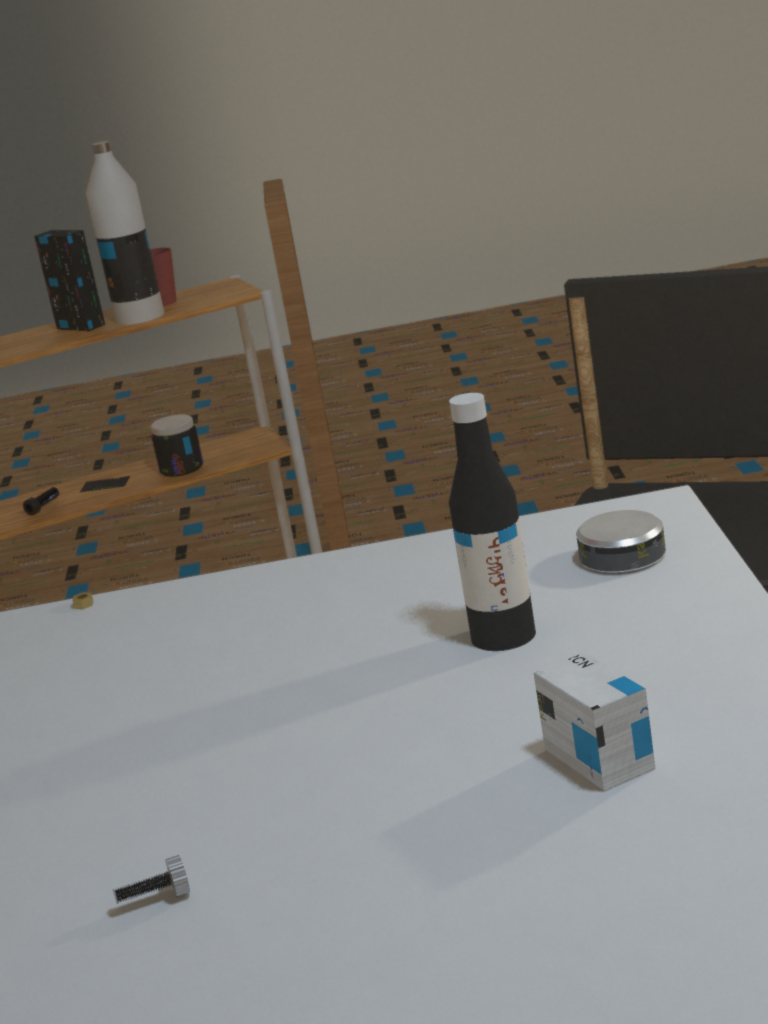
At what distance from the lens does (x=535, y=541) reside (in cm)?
174.2

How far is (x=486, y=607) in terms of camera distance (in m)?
1.508

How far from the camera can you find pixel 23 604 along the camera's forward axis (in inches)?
168.09

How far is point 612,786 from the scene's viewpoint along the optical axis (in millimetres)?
1277

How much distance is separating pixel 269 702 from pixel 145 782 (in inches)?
5.84

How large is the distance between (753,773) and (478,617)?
1.094ft

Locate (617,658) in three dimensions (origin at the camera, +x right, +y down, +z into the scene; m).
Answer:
(0.203, 0.128, 1.472)

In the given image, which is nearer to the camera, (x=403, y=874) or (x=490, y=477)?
(x=403, y=874)

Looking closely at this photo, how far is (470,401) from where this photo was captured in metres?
1.457

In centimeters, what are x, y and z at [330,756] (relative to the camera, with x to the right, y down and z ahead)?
(-4.4, 20.2, 139.5)

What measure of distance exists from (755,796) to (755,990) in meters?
0.221

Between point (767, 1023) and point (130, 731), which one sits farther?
point (130, 731)

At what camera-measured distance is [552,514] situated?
1802 millimetres

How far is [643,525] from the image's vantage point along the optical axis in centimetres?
164.4

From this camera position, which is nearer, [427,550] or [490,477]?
[490,477]

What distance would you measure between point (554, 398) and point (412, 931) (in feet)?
13.189

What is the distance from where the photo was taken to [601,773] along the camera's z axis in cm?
126.9
